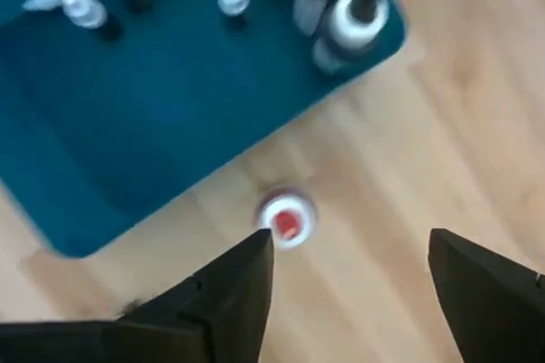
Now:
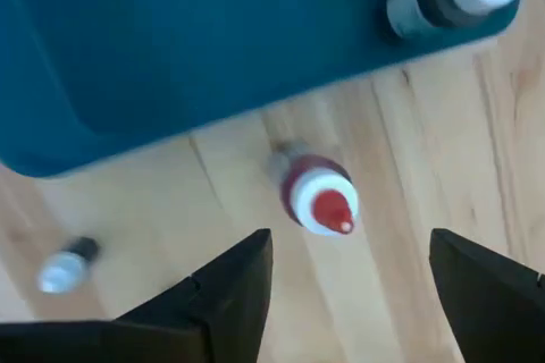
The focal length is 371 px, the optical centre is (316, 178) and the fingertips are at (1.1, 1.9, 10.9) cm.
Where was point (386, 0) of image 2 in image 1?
[312, 50]
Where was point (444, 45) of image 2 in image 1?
[359, 71]
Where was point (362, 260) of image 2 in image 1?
[369, 270]
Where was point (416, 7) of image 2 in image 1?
[329, 51]
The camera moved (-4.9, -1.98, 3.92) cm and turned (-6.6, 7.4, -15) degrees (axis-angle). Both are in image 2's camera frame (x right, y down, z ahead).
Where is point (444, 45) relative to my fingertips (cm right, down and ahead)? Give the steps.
In image 1: (359, 71)
Lens distortion: small
Corrected for the turn = (359, 71) rotated by (6.6, -7.4, 15) degrees = (345, 34)
Parallax in x = 345 - 444 = -99 px
Pixels from centre = 345 - 316 = 29 px
Depth = (focal length × move right - pixels from centre × move ahead) / parallax = (371 × (-4.9) - 29 × 3.92) / (-99) = (-1817.9 - 113.68) / (-99) = -1931.58 / (-99) = 19.5 cm
Right of the camera = (x - centre x) × depth / focal length = (444 - 316) × 19.5 / 371 = 6.7 cm
Down from the camera = (y - centre y) × depth / focal length = (45 - 178) × 19.5 / 371 = -7.0 cm
From the fingertips = (right, down, depth) - fingertips = (6.7, -7.0, 19.5) - (1.1, 1.9, 10.9) = (5.6, -8.9, 8.6) cm
If I closed now, would that point be between the fingertips? no
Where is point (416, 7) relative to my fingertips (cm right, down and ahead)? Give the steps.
In image 1: (329, 51)
Lens distortion: small
Corrected for the turn = (329, 51) rotated by (6.6, -7.4, 15) degrees = (321, 4)
Parallax in x = 321 - 416 = -95 px
Pixels from centre = 321 - 316 = 5 px
Depth = (focal length × move right - pixels from centre × move ahead) / parallax = (371 × (-4.9) - 5 × 3.92) / (-95) = (-1817.9 - 19.6) / (-95) = -1837.5 / (-95) = 19.3 cm
Right of the camera ≈ 5.2 cm
Down from the camera ≈ -9.1 cm
From the fingertips = (right, down, depth) - fingertips = (5.2, -9.1, 19.3) - (1.1, 1.9, 10.9) = (4.1, -11.0, 8.4) cm
If I closed now, would that point be between the fingertips? no
